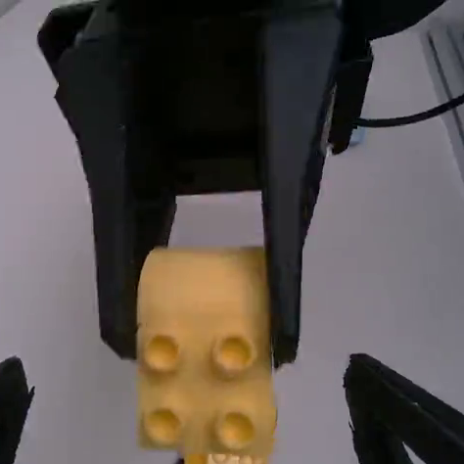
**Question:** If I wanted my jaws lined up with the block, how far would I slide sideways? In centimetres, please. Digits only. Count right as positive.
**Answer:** 0.4

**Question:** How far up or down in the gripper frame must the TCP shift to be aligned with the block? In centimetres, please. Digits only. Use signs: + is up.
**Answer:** 1.7

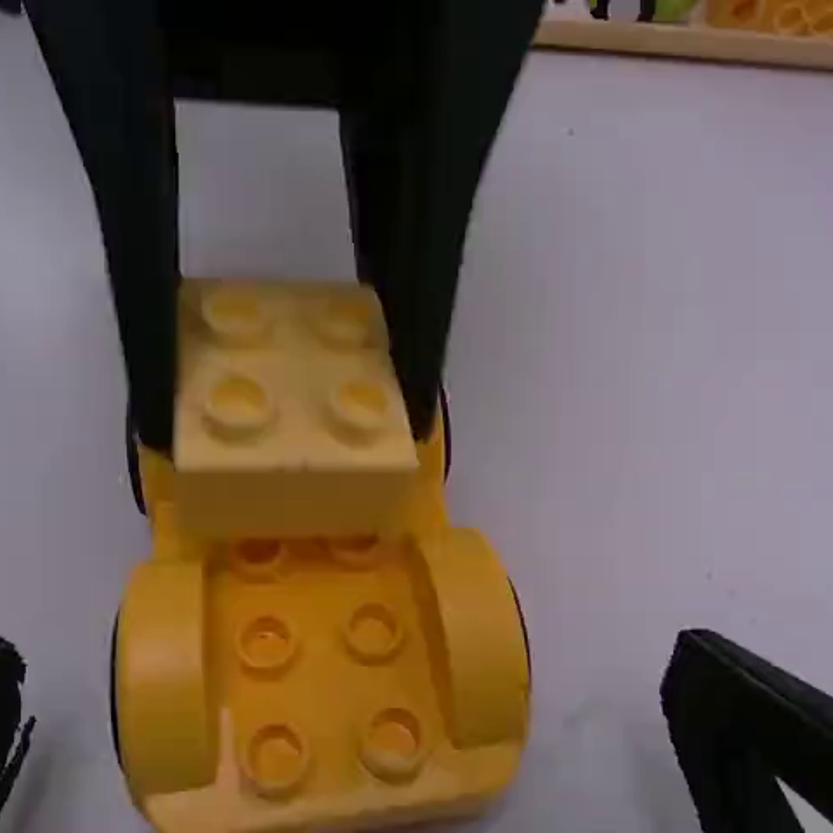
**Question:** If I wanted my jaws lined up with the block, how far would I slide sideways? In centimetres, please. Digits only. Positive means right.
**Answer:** -0.8

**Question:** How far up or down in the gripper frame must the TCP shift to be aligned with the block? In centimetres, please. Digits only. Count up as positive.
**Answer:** 3.3

